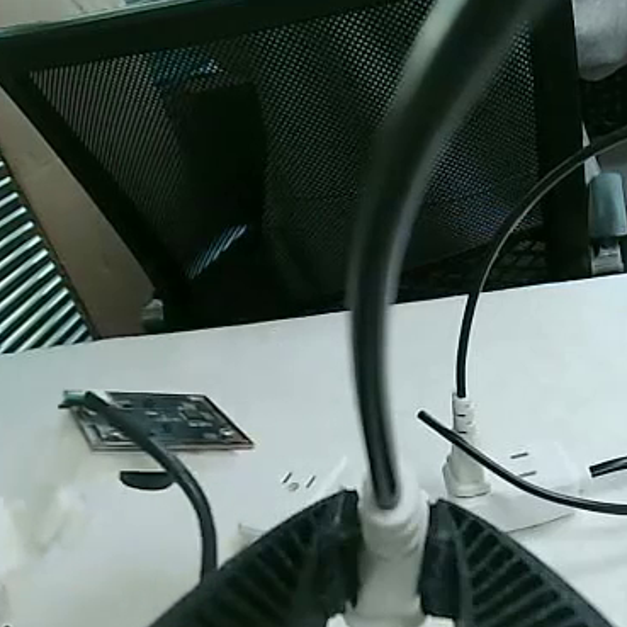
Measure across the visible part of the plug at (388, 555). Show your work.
True span ≈ 1.0 cm
Opposite edges: (359, 554), (421, 558)
Span in pixels = √((421 − 359)² + (558 − 554)²) = 62 px
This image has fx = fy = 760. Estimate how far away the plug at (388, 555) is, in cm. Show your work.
Depth = focal length × true span ÷ span in pixels = 760 × 1.0 ÷ 62 = 12.3 cm
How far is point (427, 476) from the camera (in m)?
0.339
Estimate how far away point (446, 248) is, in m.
0.703
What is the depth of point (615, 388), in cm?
36.6
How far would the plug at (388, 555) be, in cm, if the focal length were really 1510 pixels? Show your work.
Depth = focal length × true span ÷ span in pixels = 1510 × 1.0 ÷ 62 = 24.4 cm
